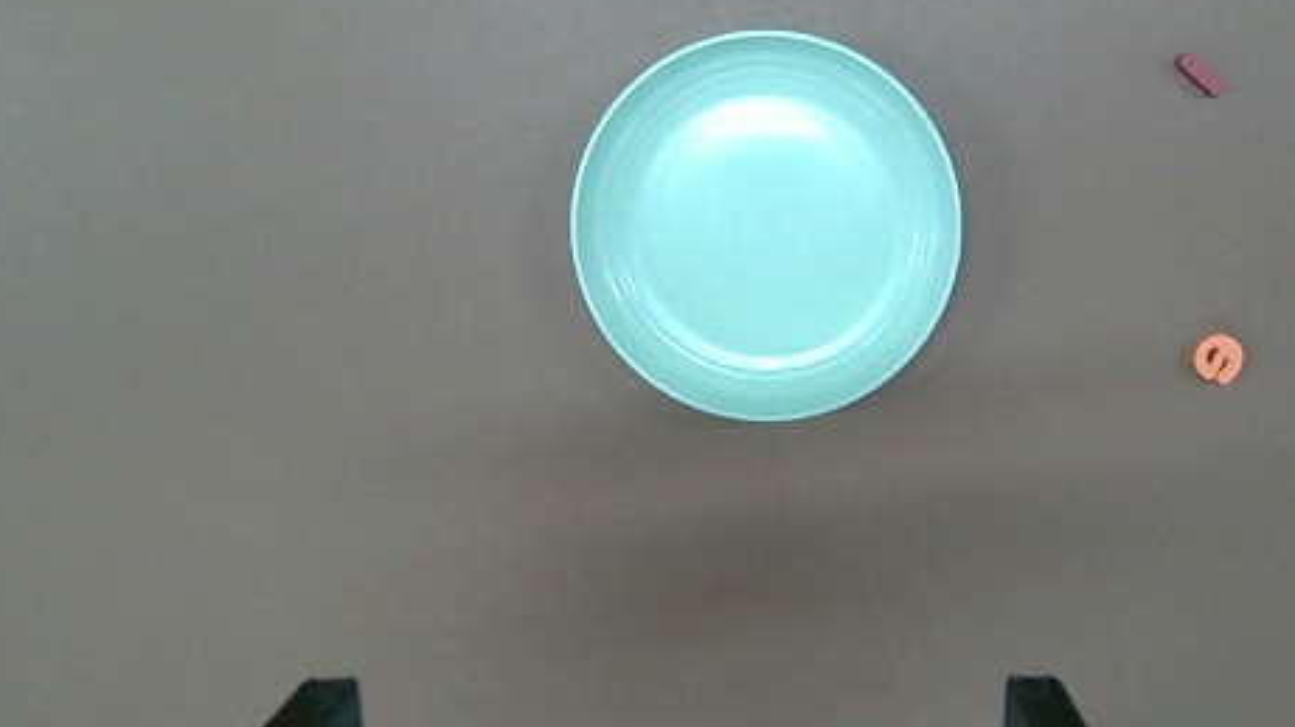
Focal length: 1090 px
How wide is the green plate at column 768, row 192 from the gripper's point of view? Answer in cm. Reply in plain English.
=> The green plate at column 768, row 192 is roughly 19.6 cm across.
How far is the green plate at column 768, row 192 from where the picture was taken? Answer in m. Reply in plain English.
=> The camera sees the green plate at column 768, row 192 at a depth of 0.566 m.
